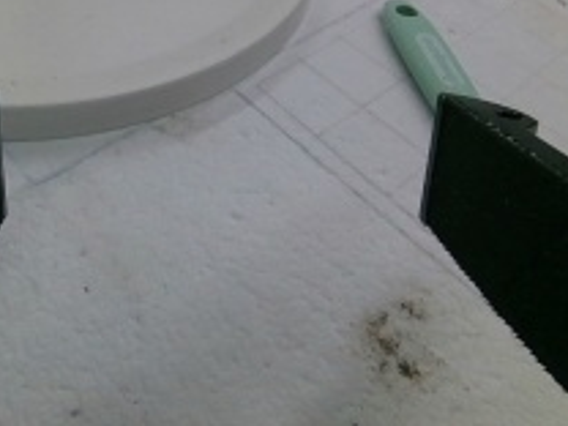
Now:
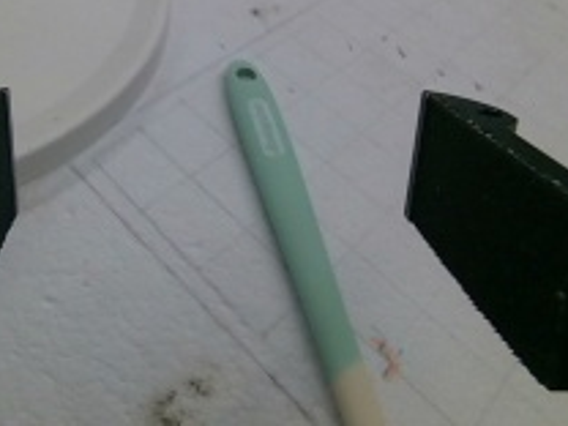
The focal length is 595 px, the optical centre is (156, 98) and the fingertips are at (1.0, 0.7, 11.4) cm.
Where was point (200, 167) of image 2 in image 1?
[371, 99]
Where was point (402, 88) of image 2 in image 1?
out of view
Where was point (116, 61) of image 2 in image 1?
out of view
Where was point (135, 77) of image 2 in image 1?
[290, 13]
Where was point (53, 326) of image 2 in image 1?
[244, 242]
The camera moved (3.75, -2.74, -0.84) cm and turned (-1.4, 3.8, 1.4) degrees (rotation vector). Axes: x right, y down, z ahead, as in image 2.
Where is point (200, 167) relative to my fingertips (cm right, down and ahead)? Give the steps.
Same point in image 1: (371, 99)
Lens distortion: small
Corrected for the turn = (371, 99) rotated by (1.4, -3.8, -1.4) degrees = (327, 80)
Parallax in x = 327 - 200 = 127 px
Pixels from centre = 327 - 156 = 171 px
Depth = (focal length * move right - pixels from centre * move ahead) / parallax = (595 * 3.75 - 171 * (-0.84)) / 127 = (2231.25 - (-143.64)) / 127 = 2374.89 / 127 = 18.7 cm
Right of the camera = (x - centre x) * depth / focal length = (200 - 156) * 18.7 / 595 = 1.4 cm
Down from the camera = (y - centre y) * depth / focal length = (167 - 98) * 18.7 / 595 = 2.2 cm
Offset = (right, down, depth) - fingertips = (1.4, 2.2, 18.7) - (1.0, 0.7, 11.4) = (0.4, 1.5, 7.3) cm
Is that point where the fingertips would close? no
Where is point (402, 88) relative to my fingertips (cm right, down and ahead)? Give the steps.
Same point in image 1: out of view, so can't triangulate
Estimated depth ~ 22.2 cm
Right of the camera = (x - centre x) * depth / focal length = (402 - 156) * 22.2 / 595 = 9.2 cm
Down from the camera = (y - centre y) * depth / focal length = (88 - 98) * 22.2 / 595 = -0.4 cm
Offset = (right, down, depth) - fingertips = (9.2, -0.4, 22.2) - (1.0, 0.7, 11.4) = (8.2, -1.1, 10.8) cm
Is that point where the fingertips would close? no
